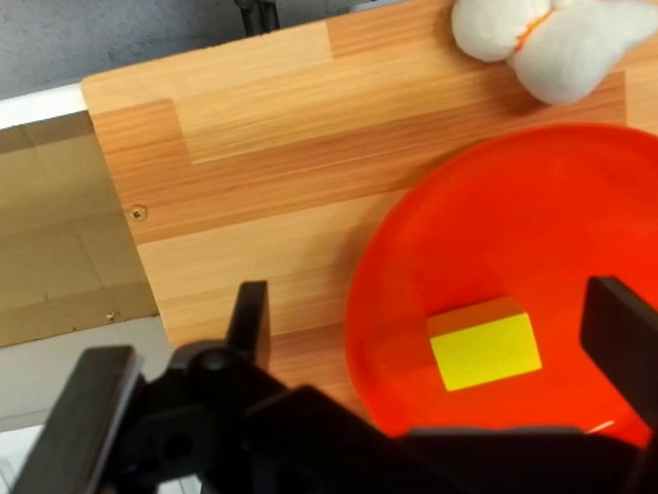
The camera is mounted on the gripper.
<question>In terms of depth, which comes first from the camera: the surface at (400, 468) or the yellow block seen at (486, 352)?
[1] the yellow block seen at (486, 352) [2] the surface at (400, 468)</question>
<answer>[2]</answer>
<question>Depth estimate for the surface at (505, 45), please.
[1] 0.212 metres [2] 0.316 metres</question>
<answer>[1]</answer>
<question>Is the counter seen at (268, 132) less than 0.12 metres away from where the picture was taken?
[1] No [2] Yes</question>
<answer>[1]</answer>
<question>What is the depth value of the plate seen at (559, 212)?
[1] 0.262 metres [2] 0.127 metres</question>
<answer>[1]</answer>
<question>What is the true 3D distance from the counter seen at (268, 132) to the surface at (265, 65)?
[1] 0.018 metres [2] 0.028 metres [3] 0.011 metres [4] 0.045 metres</question>
<answer>[2]</answer>
<question>how far away is the surface at (265, 65) from the camera in this shot
[1] 0.238 metres [2] 0.156 metres [3] 0.102 metres [4] 0.364 metres</question>
<answer>[1]</answer>
<question>depth of the surface at (620, 105)
[1] 0.465 metres [2] 0.876 metres [3] 0.247 metres</question>
<answer>[3]</answer>
